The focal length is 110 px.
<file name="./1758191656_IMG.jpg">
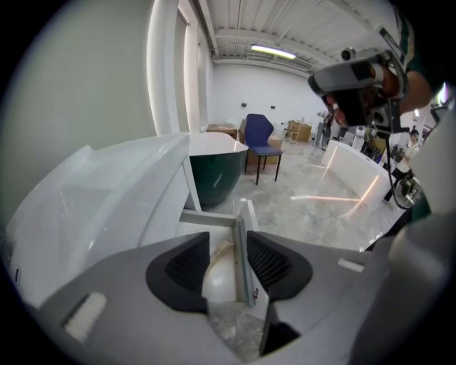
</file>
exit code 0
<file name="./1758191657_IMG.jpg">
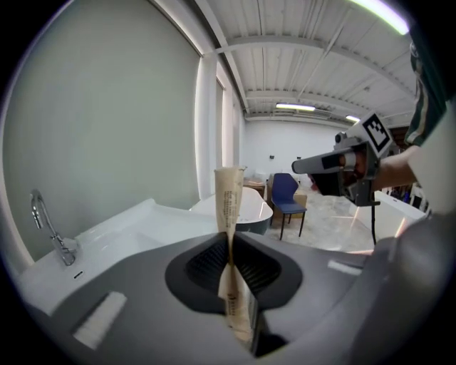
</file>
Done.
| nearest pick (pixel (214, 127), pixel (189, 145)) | pixel (189, 145) |
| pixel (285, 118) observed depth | 3246 millimetres |
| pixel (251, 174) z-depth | 4182 millimetres |
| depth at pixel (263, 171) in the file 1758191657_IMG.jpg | 4067 millimetres |
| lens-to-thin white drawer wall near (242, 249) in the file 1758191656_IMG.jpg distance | 261 millimetres |
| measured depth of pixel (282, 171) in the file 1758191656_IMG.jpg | 1622 millimetres |
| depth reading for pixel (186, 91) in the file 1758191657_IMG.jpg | 931 millimetres |
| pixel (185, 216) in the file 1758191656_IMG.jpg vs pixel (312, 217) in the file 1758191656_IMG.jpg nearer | pixel (185, 216) in the file 1758191656_IMG.jpg |
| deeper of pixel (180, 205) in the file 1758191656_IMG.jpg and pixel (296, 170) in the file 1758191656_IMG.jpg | pixel (296, 170) in the file 1758191656_IMG.jpg |
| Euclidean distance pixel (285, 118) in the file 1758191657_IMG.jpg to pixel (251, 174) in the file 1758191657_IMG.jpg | 2436 millimetres |
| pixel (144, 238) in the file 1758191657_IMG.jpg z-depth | 330 millimetres |
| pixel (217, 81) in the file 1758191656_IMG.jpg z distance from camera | 2735 millimetres |
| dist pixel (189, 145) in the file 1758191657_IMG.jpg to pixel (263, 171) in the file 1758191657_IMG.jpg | 3426 millimetres |
